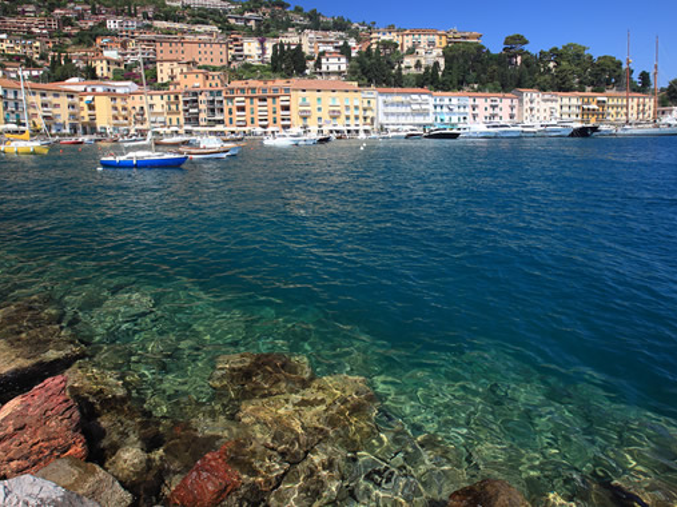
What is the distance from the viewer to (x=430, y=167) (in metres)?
37.5

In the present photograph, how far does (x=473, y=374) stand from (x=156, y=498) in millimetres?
4385

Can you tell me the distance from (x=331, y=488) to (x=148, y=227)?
13.7 metres

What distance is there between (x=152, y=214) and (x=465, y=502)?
1711cm

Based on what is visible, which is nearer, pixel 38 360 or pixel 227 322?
pixel 38 360

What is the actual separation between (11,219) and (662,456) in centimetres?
2033

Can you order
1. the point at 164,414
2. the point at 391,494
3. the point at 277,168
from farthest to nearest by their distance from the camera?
the point at 277,168, the point at 164,414, the point at 391,494

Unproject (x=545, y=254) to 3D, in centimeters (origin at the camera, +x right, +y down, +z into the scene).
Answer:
(552, 2, 1241)

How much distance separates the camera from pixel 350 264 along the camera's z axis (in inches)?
462

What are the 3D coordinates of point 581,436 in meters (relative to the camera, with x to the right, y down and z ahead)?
(2.83, 2.13, 5.41)

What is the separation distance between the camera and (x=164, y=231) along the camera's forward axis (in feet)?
51.3

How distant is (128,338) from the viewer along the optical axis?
7794mm

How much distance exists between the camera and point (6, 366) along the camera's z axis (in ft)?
21.0

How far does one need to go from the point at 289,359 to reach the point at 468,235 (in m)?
9.25

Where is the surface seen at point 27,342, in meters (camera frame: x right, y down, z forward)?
(-4.79, 1.37, 7.26)

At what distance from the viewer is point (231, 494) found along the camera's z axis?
439cm

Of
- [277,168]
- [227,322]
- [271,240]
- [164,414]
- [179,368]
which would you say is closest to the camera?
[164,414]

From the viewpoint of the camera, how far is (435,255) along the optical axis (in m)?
12.5

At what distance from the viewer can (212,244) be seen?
13.7 m

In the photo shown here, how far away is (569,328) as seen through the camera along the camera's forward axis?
8108 mm

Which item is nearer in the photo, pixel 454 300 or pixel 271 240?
pixel 454 300

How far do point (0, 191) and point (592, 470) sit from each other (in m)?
29.3

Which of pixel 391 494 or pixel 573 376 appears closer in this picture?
pixel 391 494
